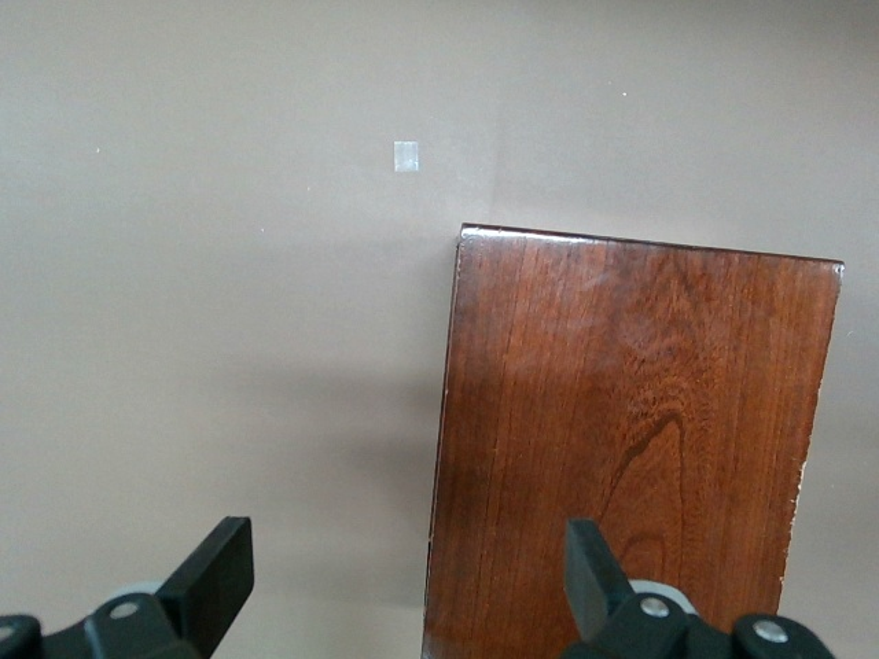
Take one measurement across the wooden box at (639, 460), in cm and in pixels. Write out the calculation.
True span ~ 25.6 cm
Endpoints: (438, 440), (801, 476)
Span in pixels = sqrt((801 - 438)**2 + (476 - 440)**2) = 365 px
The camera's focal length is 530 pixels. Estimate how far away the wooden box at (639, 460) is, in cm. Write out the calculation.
Depth = focal length * true span / span in pixels = 530 * 25.6 / 365 = 37.2 cm
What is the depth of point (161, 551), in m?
0.597
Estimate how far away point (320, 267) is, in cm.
55.6
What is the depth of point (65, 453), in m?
0.581
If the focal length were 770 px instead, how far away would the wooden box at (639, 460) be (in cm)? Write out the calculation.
Depth = focal length * true span / span in pixels = 770 * 25.6 / 365 = 54.0 cm
